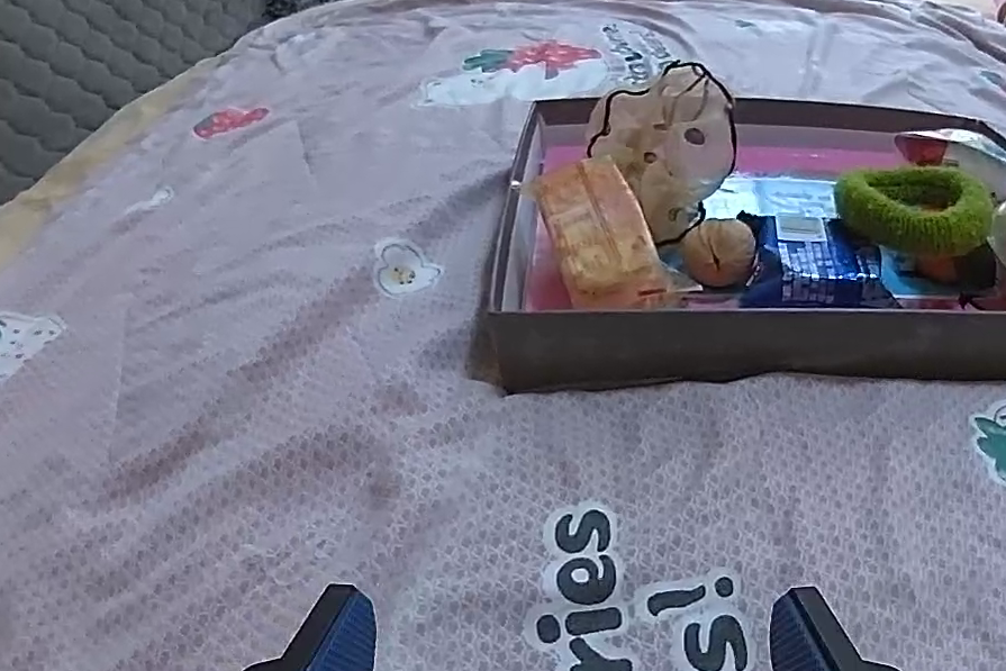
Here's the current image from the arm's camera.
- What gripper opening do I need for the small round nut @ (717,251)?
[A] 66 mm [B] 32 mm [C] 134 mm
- B
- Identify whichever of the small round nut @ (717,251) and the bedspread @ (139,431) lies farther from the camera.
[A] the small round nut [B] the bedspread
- A
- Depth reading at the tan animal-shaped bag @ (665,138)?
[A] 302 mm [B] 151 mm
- A
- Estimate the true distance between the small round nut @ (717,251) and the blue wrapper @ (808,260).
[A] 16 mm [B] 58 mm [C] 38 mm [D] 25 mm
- C
